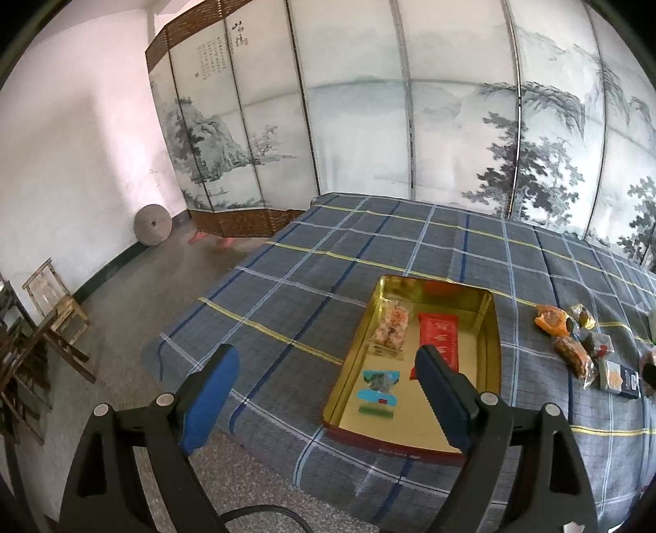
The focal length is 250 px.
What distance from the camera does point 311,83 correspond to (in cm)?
93.8

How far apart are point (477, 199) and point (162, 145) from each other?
10.081 feet

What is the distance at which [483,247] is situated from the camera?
47.1 centimetres

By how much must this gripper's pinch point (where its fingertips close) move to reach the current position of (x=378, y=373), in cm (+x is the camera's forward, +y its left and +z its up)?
(13.9, -5.9, -7.3)

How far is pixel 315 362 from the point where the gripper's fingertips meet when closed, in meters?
0.204

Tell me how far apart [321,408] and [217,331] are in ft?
0.719

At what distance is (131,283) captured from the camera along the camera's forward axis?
181.3 centimetres

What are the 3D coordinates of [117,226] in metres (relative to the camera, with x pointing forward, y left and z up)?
(1.989, 2.256, 0.559)

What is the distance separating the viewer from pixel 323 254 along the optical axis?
52.1 cm

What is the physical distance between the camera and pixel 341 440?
0.229 meters

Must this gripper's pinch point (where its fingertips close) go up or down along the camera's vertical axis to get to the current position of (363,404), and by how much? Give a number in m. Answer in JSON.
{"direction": "down", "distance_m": 0.110}

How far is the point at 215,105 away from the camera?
1.213 meters

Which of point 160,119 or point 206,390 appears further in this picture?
point 160,119

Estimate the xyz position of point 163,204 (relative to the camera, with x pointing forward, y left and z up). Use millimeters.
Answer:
(2425, 1914, 867)

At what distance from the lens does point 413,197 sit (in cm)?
114.4

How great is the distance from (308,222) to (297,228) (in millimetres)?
37

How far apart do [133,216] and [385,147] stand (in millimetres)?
2647

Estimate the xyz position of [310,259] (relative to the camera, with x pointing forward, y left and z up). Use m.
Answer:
(0.515, 0.033, 0.040)

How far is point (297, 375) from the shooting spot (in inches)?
12.05

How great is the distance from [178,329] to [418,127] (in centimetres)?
113.1

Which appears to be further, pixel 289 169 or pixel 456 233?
pixel 289 169

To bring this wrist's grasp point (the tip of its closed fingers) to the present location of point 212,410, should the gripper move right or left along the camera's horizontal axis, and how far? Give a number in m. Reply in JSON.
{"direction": "left", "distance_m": 0.042}

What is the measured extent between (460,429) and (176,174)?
2.378 meters

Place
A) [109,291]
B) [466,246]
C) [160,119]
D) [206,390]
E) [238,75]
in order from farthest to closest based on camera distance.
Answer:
[109,291], [160,119], [238,75], [466,246], [206,390]

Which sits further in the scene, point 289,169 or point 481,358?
point 289,169

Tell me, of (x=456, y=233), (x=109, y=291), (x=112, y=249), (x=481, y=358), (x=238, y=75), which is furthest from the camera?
(x=112, y=249)

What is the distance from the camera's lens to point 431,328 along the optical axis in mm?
316
